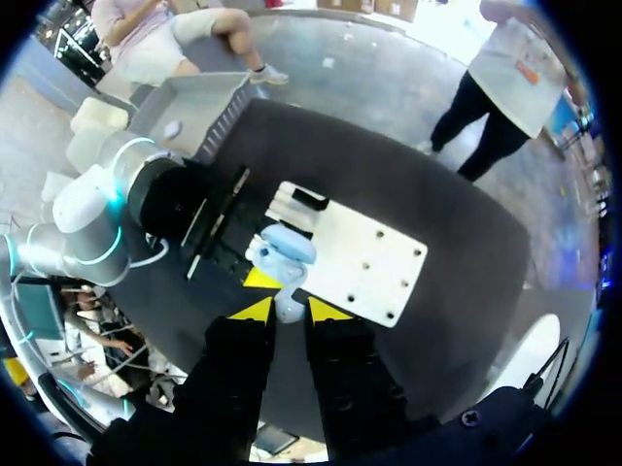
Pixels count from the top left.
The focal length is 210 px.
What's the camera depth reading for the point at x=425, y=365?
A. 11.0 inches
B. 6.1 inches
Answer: A.
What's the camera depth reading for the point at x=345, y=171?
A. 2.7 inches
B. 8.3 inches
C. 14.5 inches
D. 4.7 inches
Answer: C.
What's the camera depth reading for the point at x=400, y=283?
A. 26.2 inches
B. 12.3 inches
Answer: B.
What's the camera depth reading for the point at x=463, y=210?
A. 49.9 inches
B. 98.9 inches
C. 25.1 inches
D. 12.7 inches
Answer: D.
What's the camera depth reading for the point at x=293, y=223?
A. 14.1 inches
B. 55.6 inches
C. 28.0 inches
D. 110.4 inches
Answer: A.
